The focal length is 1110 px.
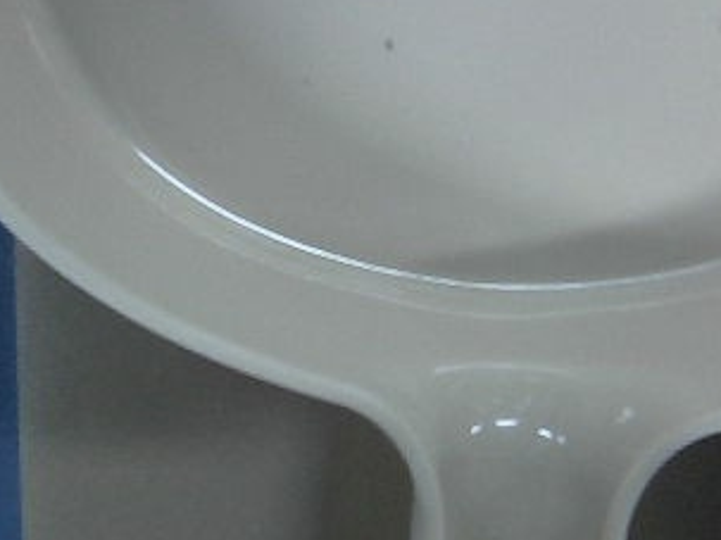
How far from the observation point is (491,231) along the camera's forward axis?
0.220 meters

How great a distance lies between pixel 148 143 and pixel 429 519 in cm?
9.2

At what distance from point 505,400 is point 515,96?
0.212ft

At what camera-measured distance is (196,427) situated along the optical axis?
0.737 ft

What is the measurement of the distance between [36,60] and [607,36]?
10.7 centimetres

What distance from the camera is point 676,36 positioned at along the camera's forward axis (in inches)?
8.57

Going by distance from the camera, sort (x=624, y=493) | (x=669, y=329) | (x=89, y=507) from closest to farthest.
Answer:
(x=624, y=493), (x=669, y=329), (x=89, y=507)

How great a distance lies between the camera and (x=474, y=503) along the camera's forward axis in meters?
0.178

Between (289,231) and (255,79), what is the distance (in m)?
0.030

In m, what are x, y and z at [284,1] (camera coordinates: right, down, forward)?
(-0.015, -0.050, 0.216)

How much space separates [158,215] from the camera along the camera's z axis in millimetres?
213

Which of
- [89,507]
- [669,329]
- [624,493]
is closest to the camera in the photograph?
[624,493]

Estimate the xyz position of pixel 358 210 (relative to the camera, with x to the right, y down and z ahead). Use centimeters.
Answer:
(-0.1, -1.1, 21.9)

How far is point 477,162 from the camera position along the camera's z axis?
0.219 metres

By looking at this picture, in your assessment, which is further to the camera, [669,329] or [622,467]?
[669,329]

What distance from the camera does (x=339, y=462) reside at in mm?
226

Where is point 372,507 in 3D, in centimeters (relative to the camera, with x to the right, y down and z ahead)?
(0.3, 4.9, 22.7)

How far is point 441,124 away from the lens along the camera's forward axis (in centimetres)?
21.8

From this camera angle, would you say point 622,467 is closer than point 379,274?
Yes

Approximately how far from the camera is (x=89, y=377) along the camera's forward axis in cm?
22.3

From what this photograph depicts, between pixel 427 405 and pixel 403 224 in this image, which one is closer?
pixel 427 405

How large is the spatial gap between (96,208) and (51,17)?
0.038 meters

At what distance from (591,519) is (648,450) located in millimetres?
14
